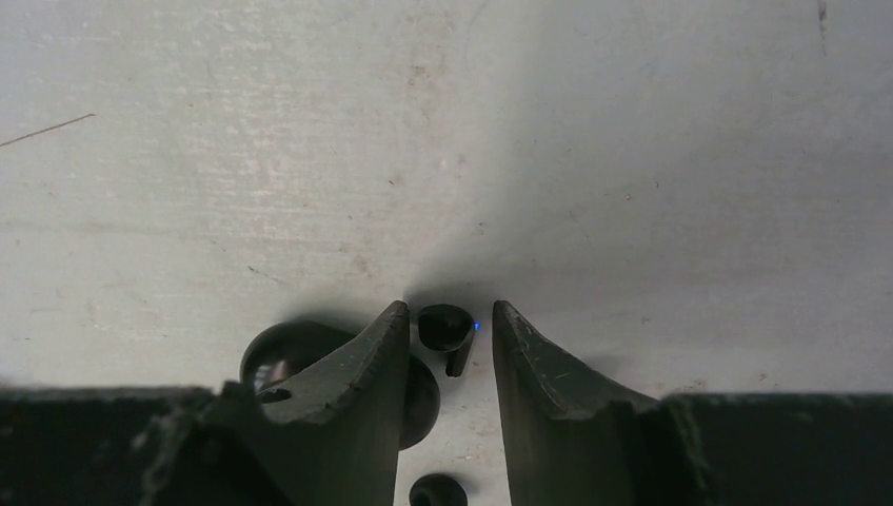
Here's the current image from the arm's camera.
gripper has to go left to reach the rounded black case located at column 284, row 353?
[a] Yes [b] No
[a]
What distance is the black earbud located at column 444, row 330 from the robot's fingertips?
0.8 centimeters.
